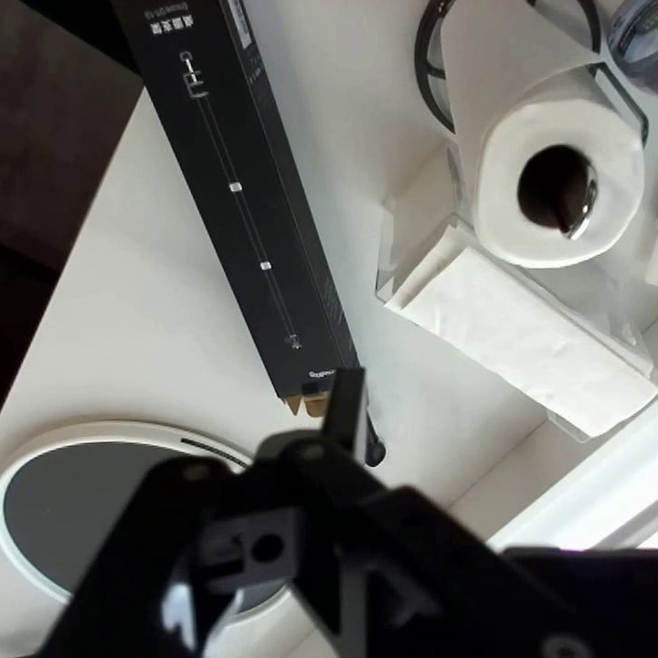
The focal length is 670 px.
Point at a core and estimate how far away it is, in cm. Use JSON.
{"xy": [549, 186], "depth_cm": 34.8}
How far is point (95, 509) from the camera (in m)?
0.94
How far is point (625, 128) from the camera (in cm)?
31.2
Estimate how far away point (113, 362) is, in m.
0.82
